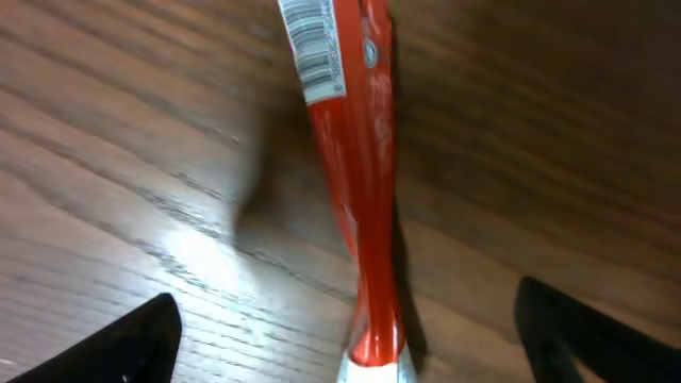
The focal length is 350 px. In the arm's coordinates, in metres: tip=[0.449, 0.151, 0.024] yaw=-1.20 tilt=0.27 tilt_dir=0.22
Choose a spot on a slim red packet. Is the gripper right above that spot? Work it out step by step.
Slim red packet: at (362, 202)
Where the gripper would land: (333, 272)
Error right in the image ≈ 0.009 m
Error up in the image ≈ 0.028 m
Image right, in the arm's axes = (cos(yaw), sin(yaw)) = (cos(-1.20), sin(-1.20)) = (0.362, -0.932)
Image up, in the arm's axes = (-sin(yaw), cos(yaw)) = (0.932, 0.362)
Move = error right * image right + error up * image up = 0.009 * (0.362, -0.932) + 0.028 * (0.932, 0.362) = (0.029, 0.002) m
Target = tip + move = (0.449, 0.151) + (0.029, 0.002) = (0.478, 0.153) m
Distance to move = sqrt(0.029^2 + 0.002^2) = 0.029 m
Lined up (within 0.02 m)? 0.029 >= 0.02, so no
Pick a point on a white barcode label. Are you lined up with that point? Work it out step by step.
White barcode label: at (317, 48)
Where the gripper would land: (333, 272)
Error right in the image ≈ -0.006 m
Error up in the image ≈ 0.074 m
Image right, in the arm's axes = (cos(yaw), sin(yaw)) = (cos(-1.20), sin(-1.20)) = (0.362, -0.932)
Image up, in the arm's axes = (-sin(yaw), cos(yaw)) = (0.932, 0.362)
Move = error right * image right + error up * image up = -0.006 * (0.362, -0.932) + 0.074 * (0.932, 0.362) = (0.067, 0.032) m
Target = tip + move = (0.449, 0.151) + (0.067, 0.032) = (0.516, 0.183) m
Distance to move = sqrt(0.067^2 + 0.032^2) = 0.074 m
Lined up (within 0.02 m)? 0.074 >= 0.02, so no
